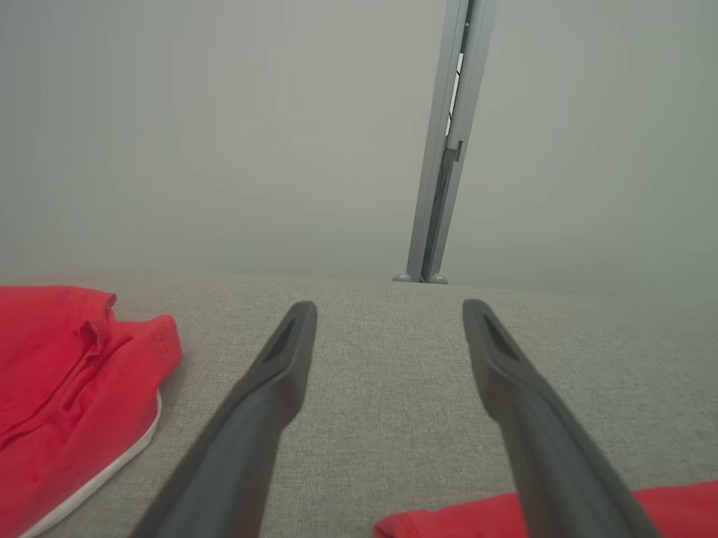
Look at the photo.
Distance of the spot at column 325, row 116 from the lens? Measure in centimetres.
60.5 centimetres
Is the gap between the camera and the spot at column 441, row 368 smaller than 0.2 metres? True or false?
false
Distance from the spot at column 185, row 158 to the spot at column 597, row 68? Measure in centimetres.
69.9 centimetres
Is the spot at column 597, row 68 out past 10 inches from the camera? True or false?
true
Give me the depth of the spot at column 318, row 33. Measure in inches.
21.7 inches
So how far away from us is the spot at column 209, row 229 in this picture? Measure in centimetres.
69.4 centimetres
